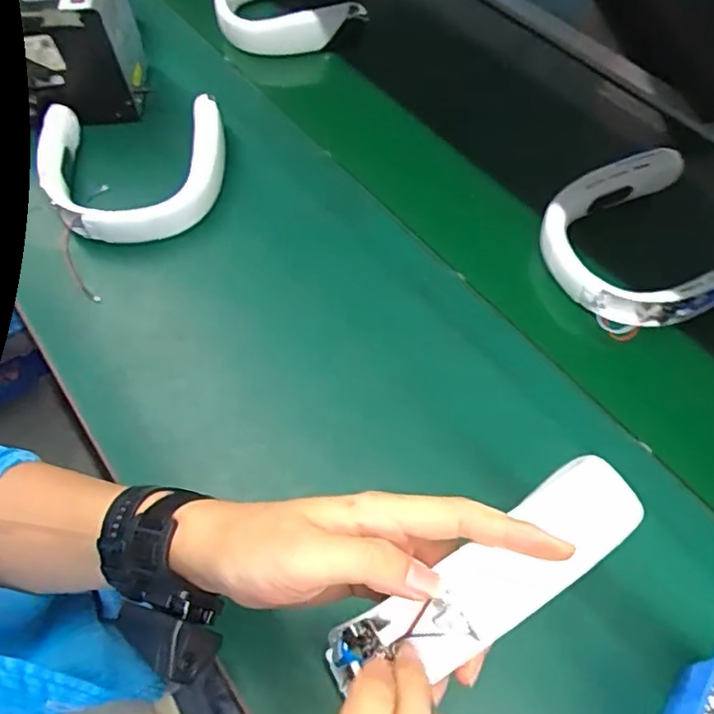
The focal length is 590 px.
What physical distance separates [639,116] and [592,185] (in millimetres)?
259

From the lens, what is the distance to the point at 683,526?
1.673 feet

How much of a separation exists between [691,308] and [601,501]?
0.36 m

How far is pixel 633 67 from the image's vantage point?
828mm

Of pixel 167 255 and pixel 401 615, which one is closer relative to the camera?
pixel 401 615

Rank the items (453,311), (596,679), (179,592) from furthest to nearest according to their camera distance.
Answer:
(453,311)
(596,679)
(179,592)

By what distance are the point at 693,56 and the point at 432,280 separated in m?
0.55

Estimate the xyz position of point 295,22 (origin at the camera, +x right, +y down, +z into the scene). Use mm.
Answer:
(-84, -462, 817)

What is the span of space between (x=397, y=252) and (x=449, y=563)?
0.44 meters

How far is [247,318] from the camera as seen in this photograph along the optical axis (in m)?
0.66

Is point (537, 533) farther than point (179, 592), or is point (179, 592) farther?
point (179, 592)

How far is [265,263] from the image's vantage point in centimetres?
68.7

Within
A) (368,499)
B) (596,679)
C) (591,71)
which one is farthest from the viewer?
(591,71)

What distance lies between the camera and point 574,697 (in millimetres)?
466

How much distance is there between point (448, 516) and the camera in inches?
11.31

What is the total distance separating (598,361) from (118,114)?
660mm

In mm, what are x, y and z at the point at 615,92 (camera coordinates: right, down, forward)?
(370, -378, 845)

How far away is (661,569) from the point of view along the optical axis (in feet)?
1.65

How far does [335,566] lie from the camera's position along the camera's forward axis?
0.27 metres

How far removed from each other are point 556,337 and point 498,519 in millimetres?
427

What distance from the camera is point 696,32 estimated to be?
84.9cm

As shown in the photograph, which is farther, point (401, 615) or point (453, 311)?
point (453, 311)

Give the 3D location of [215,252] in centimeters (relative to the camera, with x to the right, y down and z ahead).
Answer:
(-16.6, -12.3, 69.3)
